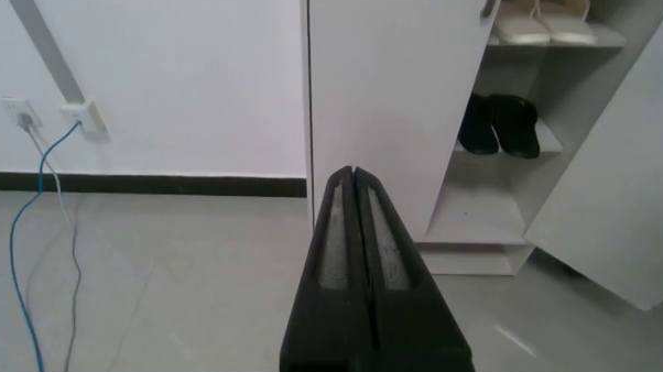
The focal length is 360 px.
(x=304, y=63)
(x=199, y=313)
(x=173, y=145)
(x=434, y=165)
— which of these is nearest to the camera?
(x=304, y=63)

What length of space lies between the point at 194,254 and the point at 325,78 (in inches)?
27.17

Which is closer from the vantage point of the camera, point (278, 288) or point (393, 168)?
point (393, 168)

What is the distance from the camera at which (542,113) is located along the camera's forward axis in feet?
2.821

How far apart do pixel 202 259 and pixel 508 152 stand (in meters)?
0.820

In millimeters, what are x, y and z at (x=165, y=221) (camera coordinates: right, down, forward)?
(-508, 110, 1098)

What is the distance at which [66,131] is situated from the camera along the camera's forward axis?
1.015 metres

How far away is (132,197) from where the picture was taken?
3.807ft

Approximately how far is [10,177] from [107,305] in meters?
0.601

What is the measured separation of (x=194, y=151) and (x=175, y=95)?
183 millimetres

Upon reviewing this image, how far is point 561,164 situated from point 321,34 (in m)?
0.584

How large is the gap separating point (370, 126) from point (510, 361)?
0.672 meters

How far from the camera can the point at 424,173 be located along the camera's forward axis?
73.3cm

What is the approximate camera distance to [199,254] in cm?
102.2

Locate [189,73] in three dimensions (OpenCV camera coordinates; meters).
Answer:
(-0.350, -0.279, 0.896)

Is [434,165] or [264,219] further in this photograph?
[264,219]

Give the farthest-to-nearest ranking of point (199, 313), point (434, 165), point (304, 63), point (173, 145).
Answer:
point (173, 145) → point (199, 313) → point (434, 165) → point (304, 63)

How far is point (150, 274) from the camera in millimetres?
976

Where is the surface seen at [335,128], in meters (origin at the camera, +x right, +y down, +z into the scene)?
(0.006, -0.102, 0.645)

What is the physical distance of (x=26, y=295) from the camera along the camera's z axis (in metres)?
0.928

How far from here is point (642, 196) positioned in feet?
2.217

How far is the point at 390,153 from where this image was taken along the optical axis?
2.266 feet
